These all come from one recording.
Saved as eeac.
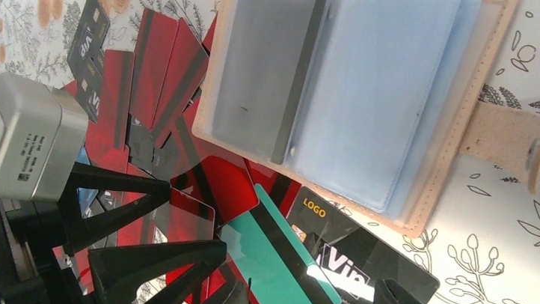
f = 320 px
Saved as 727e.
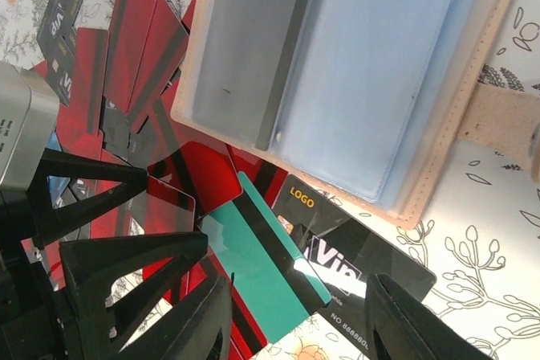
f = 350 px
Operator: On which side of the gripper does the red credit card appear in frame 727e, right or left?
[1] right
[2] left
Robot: [2] left
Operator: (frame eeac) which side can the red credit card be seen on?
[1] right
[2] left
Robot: [2] left
